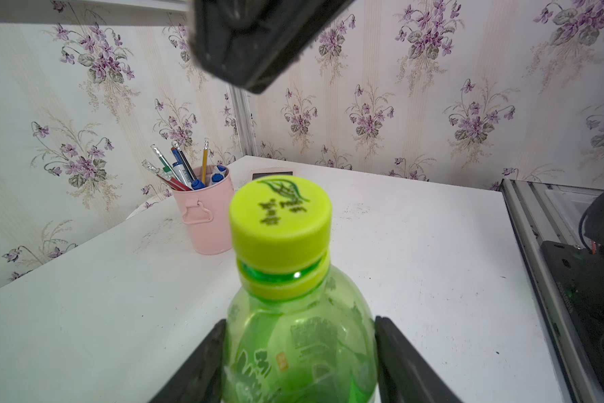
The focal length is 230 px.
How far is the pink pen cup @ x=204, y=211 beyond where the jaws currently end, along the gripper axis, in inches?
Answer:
9.4
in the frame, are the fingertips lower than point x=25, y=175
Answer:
yes
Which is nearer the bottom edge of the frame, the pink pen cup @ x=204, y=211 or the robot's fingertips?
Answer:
the robot's fingertips
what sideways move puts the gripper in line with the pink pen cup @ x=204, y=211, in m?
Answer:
left: 0.152
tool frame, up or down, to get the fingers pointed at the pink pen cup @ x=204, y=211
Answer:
down
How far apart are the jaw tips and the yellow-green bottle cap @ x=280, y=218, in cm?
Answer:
5.5
